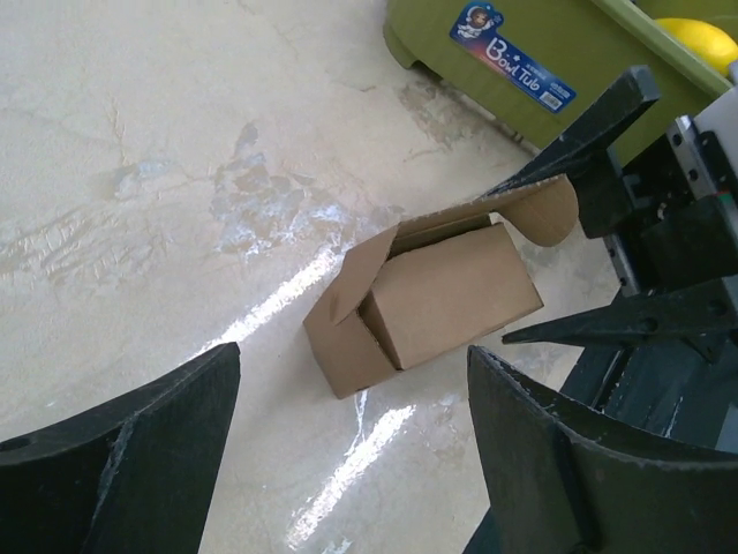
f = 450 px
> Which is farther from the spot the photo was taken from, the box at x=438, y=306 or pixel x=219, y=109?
Pixel x=219, y=109.
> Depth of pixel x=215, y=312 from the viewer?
Approximately 29.9 cm.
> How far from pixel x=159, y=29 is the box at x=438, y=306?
Approximately 32.4 cm.
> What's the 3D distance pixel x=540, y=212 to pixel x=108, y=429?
Approximately 23.9 cm.
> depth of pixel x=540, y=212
Approximately 26.0 cm.
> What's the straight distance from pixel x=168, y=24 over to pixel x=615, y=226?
Approximately 37.4 cm.
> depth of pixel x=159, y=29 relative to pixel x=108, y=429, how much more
Approximately 28.1 cm.
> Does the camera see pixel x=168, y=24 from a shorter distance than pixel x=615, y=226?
No.
